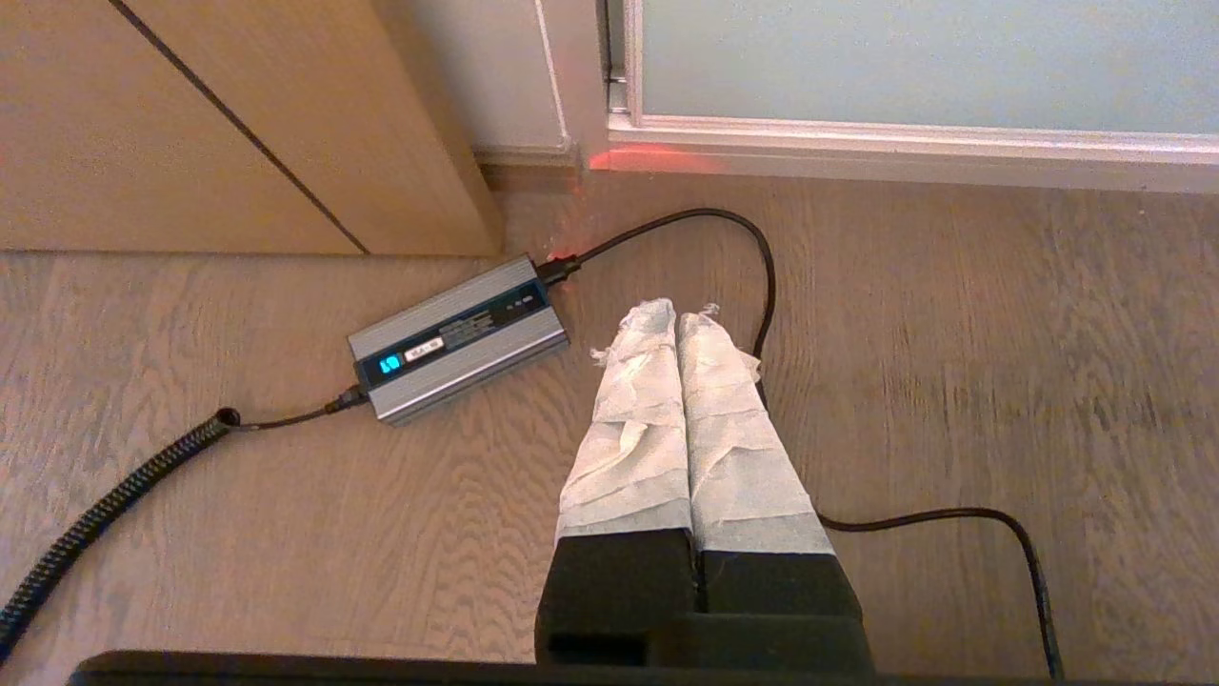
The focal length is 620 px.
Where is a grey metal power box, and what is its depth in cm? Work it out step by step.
Position in the image: (459, 337)
Edges: (360, 385), (549, 297)
Size in the image = sqrt((549 - 360)^2 + (385 - 297)^2) = 208 px
Physical size: about 22.8 cm
Distance = focal length * physical size / size in the image = 620 * 22.8 / 208 = 68.0 cm
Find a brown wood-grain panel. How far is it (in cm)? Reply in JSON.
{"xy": [190, 124], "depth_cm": 50.7}
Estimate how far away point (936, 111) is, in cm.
66.7
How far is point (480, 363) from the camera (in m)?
0.670
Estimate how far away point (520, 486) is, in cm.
68.5
